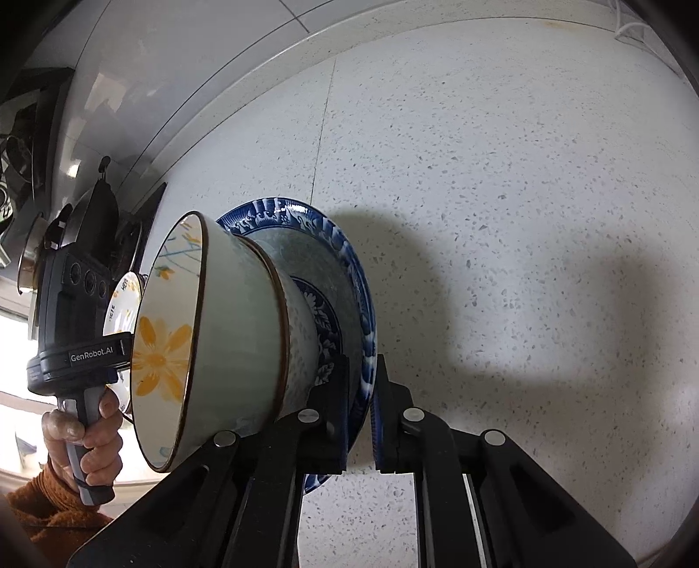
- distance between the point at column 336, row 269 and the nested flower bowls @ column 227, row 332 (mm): 72
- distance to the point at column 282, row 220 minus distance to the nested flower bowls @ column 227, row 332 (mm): 71
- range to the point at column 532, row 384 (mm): 103
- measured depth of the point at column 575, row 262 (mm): 102
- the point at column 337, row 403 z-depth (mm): 84
